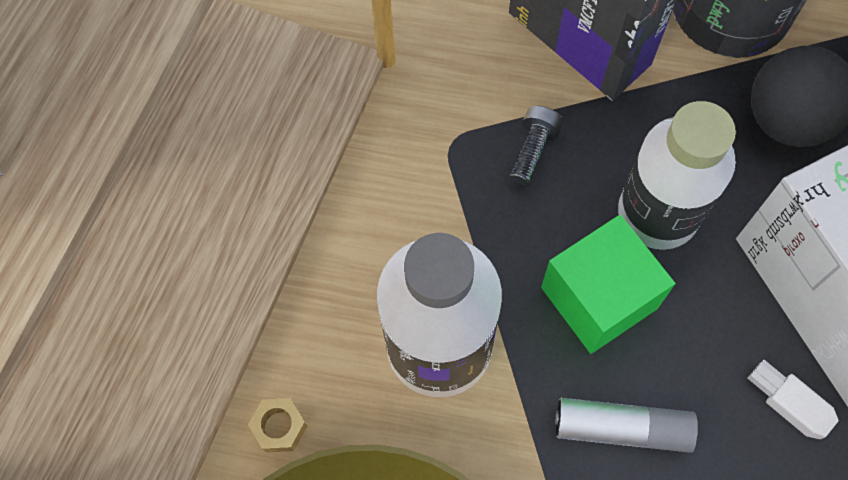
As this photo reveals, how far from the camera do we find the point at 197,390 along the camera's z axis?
1.781 feet

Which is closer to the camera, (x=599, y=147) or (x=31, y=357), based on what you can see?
(x=31, y=357)

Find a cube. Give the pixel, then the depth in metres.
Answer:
(606, 283), 0.520 metres

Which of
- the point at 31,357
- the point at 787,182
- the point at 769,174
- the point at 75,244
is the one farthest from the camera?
the point at 769,174

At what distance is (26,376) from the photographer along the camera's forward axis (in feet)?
1.794

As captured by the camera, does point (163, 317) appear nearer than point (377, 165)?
Yes

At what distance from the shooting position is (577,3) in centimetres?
55.9

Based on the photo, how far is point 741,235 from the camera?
56.7 cm

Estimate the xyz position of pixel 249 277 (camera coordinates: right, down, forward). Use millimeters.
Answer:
(-97, 21, 564)

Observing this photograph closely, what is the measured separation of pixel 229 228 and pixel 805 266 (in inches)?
12.18

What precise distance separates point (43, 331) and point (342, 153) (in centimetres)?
19.3

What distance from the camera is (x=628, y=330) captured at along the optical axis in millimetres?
559

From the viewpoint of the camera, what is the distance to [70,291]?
1.847 feet

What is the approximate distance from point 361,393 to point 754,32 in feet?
0.998

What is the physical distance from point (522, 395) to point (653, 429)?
71 mm

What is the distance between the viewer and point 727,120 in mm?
487

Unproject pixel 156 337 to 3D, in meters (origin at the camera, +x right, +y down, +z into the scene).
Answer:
(-0.145, 0.053, 0.553)

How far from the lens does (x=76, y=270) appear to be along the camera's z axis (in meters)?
0.567
